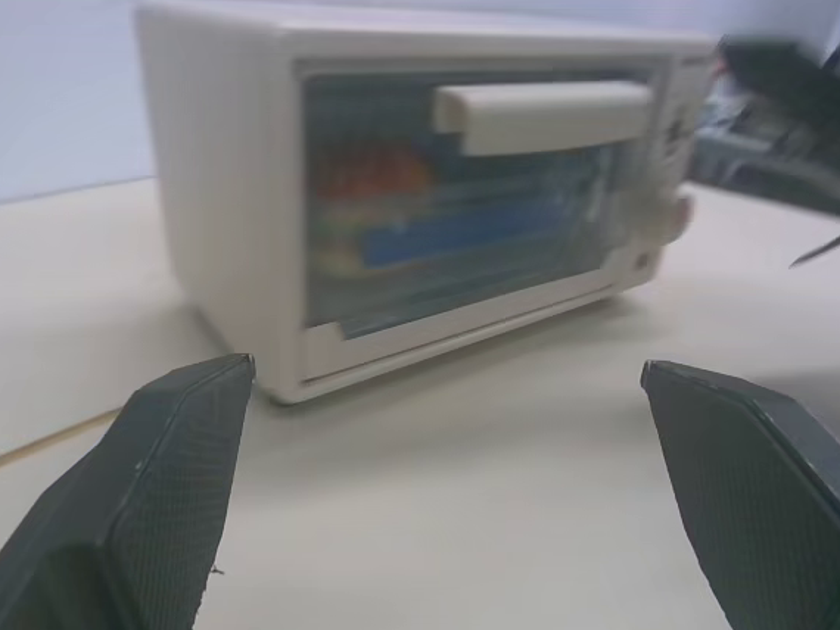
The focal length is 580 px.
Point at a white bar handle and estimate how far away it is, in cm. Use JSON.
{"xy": [559, 115], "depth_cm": 26.3}
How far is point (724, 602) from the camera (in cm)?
7.8
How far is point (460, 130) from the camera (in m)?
0.247
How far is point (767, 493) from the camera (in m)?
0.070
